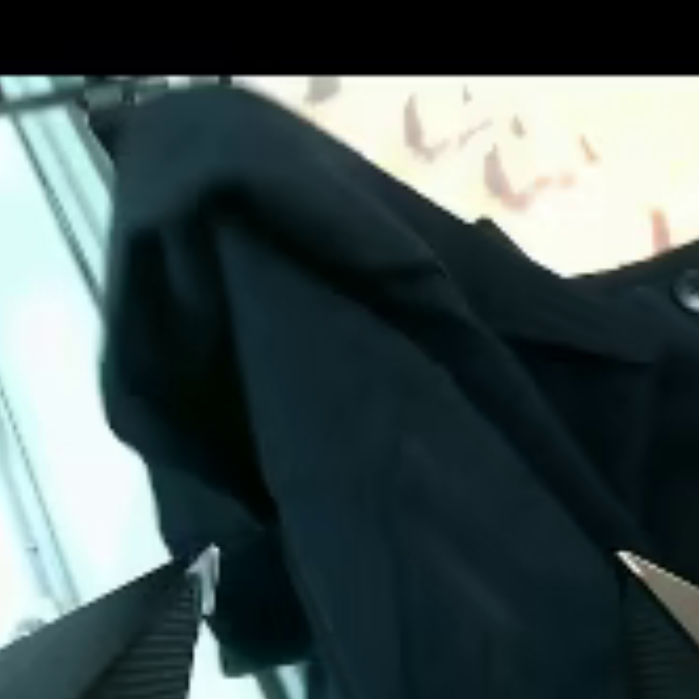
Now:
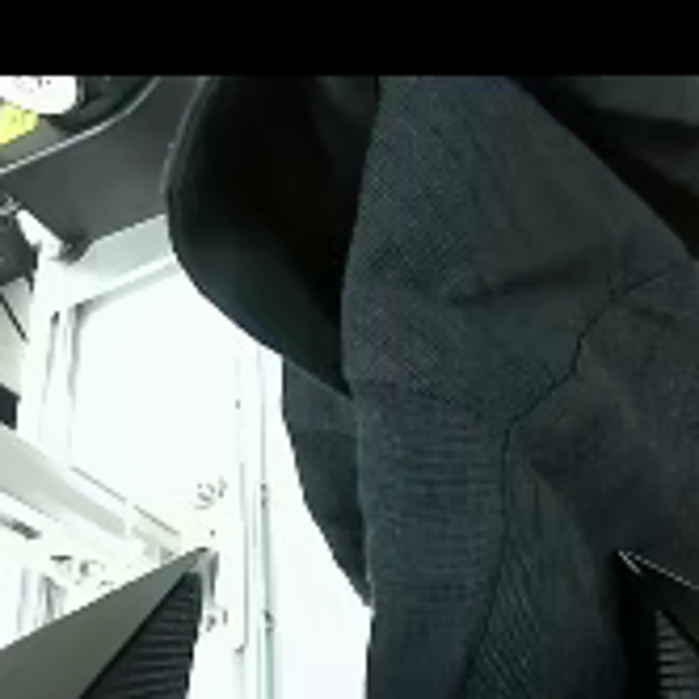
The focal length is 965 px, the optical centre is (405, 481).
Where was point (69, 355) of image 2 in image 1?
out of view
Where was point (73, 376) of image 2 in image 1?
out of view
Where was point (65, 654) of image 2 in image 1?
on the gripper
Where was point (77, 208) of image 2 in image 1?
out of view
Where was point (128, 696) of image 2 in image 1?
on the gripper
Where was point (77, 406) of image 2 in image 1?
out of view
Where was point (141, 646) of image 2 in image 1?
on the gripper
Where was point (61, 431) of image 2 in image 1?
out of view
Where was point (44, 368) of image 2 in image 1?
out of view
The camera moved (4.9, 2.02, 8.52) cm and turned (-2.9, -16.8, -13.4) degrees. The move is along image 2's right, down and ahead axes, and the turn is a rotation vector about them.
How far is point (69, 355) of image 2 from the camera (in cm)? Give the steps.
In image 1: out of view, so can't triangulate
Depth ≈ 64.3 cm
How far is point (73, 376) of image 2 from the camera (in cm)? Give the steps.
In image 1: out of view, so can't triangulate
Depth ≈ 63.1 cm
